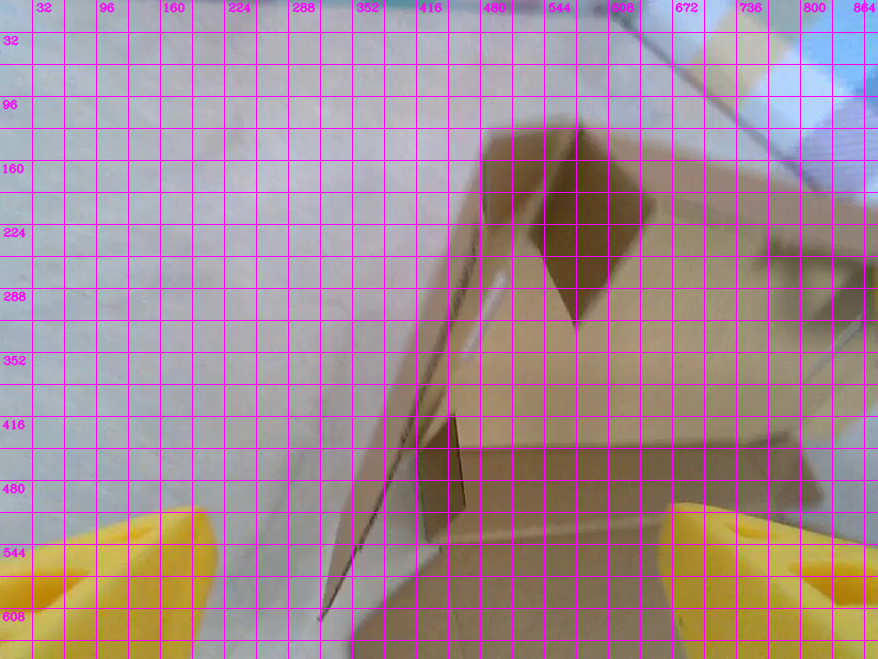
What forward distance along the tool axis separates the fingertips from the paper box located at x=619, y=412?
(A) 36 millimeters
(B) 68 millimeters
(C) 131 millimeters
C
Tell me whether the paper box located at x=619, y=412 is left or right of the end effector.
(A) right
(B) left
A
